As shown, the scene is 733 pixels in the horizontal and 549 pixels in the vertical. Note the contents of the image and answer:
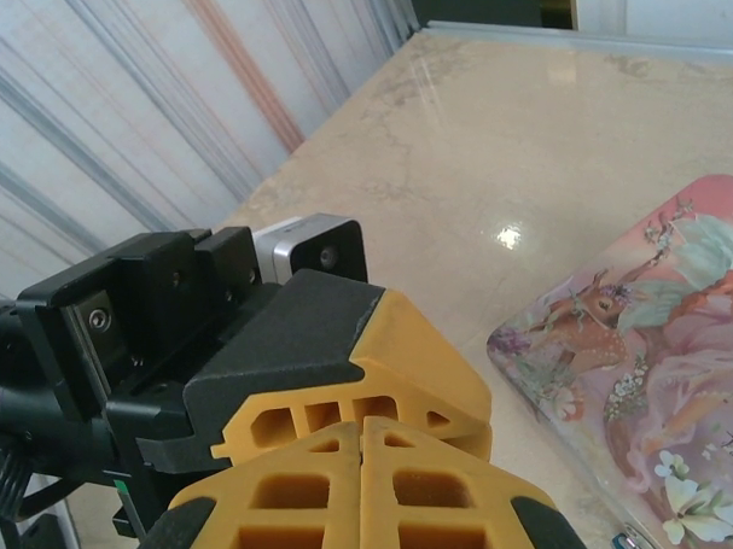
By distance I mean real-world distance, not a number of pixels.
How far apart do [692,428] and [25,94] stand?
0.623 meters

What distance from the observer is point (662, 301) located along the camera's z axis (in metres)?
0.253

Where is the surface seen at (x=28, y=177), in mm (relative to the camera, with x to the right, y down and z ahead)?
(-372, -106, 514)

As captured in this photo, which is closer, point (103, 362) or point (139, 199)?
point (103, 362)

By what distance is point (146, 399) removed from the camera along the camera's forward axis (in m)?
0.106

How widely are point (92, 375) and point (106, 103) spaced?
1.735 ft

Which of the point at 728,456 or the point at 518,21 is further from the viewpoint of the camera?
the point at 518,21

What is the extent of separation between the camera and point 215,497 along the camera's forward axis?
0.064 meters

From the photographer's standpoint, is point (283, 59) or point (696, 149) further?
point (283, 59)

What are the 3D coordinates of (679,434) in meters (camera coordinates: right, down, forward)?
(0.143, 0.074, 0.218)

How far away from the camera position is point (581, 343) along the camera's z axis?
25.9 centimetres

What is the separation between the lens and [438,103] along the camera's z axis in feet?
1.891

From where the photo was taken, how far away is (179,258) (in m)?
0.127

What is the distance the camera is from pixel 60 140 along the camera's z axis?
1.705ft

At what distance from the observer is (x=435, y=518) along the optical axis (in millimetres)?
60

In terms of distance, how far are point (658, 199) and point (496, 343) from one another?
0.716ft

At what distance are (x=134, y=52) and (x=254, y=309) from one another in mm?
521
